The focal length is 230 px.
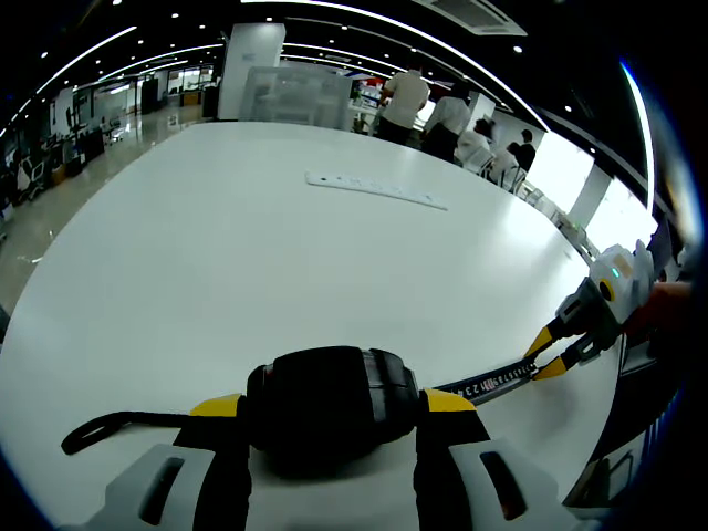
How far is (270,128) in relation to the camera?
0.625 meters

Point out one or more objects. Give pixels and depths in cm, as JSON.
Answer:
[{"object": "blade", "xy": [487, 384], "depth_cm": 17.7}]

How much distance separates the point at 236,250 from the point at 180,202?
0.145 metres

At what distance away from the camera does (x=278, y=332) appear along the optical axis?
17.7 cm

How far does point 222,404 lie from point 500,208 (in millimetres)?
894

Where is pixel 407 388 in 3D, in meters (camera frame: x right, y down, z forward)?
(0.028, 0.045, 0.088)

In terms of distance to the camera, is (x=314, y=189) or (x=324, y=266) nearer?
(x=324, y=266)

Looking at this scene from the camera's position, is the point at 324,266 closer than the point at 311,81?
Yes

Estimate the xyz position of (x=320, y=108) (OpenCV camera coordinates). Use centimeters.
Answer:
(-8.4, -73.7, 81.3)

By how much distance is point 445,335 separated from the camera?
0.700 ft

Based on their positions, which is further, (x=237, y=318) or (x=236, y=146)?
(x=236, y=146)

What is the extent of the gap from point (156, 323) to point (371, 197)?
36.3 centimetres

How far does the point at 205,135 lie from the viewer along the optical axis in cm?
50.4

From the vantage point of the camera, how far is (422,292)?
0.249 metres

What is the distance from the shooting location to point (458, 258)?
323 mm

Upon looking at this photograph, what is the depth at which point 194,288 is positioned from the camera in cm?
18.3

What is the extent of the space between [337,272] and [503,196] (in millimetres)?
1071

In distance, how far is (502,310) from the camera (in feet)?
0.876
